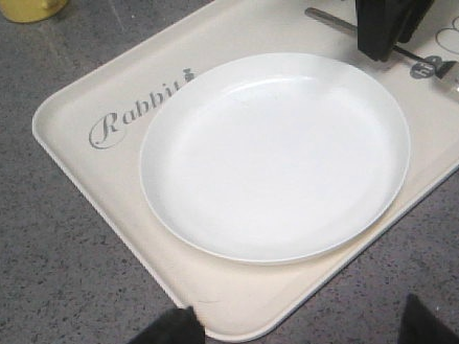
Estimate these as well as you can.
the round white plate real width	0.182 meters
